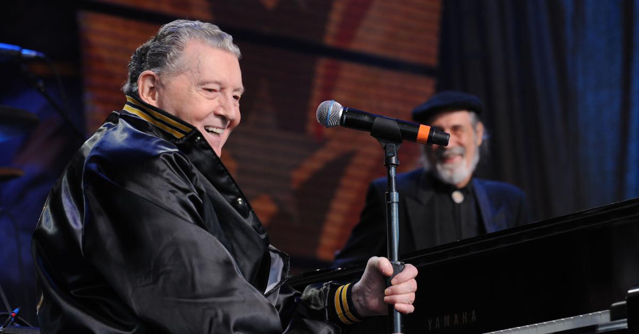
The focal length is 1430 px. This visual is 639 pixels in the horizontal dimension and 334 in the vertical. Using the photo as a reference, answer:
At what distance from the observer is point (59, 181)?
397 cm

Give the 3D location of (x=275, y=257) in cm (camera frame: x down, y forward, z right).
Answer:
(28, 445, -14)

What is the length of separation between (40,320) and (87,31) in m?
5.64

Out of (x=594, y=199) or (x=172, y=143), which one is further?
(x=594, y=199)

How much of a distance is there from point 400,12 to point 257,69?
5.72ft

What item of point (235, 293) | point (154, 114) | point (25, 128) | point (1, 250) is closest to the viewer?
point (235, 293)

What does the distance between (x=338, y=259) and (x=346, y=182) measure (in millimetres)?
2853

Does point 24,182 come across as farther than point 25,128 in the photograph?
Yes

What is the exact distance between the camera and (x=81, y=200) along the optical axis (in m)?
3.78

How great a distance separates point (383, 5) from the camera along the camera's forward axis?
11.6 m

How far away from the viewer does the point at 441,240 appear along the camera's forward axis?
28.2ft

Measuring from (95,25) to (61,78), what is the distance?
18.4 inches

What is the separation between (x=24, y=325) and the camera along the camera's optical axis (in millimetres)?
4691

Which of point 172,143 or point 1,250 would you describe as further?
point 1,250

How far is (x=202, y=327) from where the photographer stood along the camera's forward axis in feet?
11.0

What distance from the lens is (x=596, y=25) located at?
10359mm

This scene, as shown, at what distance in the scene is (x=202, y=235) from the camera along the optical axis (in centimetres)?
352

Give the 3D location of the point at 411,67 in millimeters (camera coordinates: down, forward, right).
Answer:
(-816, 11766, 755)

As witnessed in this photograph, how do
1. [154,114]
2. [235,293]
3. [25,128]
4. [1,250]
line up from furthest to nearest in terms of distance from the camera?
[1,250] → [25,128] → [154,114] → [235,293]

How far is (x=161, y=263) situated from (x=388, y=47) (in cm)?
834

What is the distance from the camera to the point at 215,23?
1020 centimetres

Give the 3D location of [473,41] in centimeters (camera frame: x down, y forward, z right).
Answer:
(-102, 1164, 125)

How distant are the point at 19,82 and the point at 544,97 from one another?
13.6 feet
